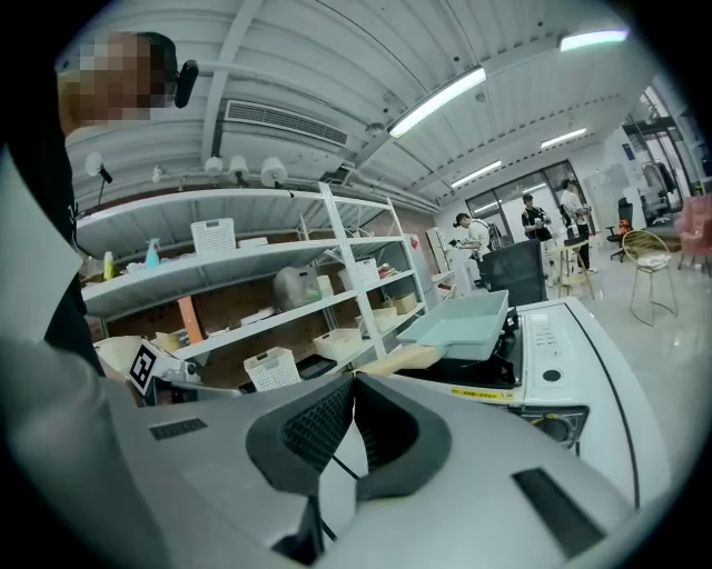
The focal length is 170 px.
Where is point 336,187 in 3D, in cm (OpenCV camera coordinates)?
(-27.9, -140.3, 210.7)

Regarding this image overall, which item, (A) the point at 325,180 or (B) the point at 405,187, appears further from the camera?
(B) the point at 405,187

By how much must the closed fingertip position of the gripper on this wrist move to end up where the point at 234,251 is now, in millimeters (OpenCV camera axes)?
(-639, -248, 655)

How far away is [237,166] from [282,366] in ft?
4.371

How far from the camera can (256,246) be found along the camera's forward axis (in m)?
0.854

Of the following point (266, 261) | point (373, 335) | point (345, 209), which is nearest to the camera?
point (266, 261)

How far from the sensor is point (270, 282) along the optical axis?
1.445m

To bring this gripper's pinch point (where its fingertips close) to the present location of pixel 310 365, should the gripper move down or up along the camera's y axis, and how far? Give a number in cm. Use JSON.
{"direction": "down", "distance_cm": 44.7}

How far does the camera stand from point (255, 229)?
1.355 metres

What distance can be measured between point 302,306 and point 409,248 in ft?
5.002

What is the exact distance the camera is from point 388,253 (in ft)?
6.947

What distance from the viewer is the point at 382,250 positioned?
215.4 cm

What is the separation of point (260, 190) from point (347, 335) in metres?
1.183

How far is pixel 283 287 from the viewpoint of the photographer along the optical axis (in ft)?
3.335

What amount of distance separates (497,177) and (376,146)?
3.500 m

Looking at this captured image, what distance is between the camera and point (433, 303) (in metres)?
2.161

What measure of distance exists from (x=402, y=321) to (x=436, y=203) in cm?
426.4

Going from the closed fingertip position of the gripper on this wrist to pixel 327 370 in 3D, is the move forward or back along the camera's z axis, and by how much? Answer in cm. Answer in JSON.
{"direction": "forward", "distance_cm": 84.3}

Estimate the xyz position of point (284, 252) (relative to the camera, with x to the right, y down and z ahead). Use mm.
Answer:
(-457, -226, 999)

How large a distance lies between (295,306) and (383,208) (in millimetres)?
1447

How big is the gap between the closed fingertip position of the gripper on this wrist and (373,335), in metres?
1.217

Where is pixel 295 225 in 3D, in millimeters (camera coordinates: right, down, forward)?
(-618, -641, 1577)

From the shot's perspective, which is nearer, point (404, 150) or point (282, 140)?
point (282, 140)

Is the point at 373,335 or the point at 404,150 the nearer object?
the point at 373,335

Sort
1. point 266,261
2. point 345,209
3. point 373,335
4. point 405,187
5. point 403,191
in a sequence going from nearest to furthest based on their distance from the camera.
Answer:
point 266,261
point 373,335
point 345,209
point 403,191
point 405,187

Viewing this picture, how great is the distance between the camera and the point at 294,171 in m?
1.616

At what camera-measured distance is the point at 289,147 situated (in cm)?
127.5
